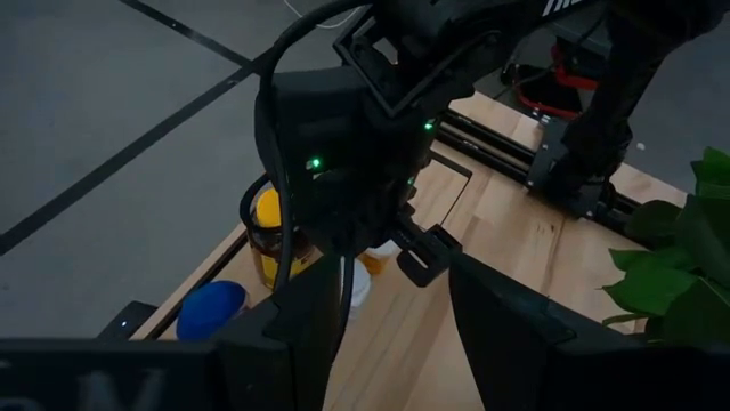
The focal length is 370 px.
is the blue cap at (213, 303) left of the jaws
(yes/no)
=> yes
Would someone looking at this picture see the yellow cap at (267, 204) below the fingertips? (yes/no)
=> no
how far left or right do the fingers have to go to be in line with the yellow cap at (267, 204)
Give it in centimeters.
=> left 11 centimeters
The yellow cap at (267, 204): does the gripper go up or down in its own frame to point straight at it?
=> down
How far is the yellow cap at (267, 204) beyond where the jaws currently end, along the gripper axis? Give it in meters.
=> 0.24 meters
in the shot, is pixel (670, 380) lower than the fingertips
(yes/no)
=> yes
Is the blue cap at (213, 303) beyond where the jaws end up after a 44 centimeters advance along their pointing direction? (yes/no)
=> no
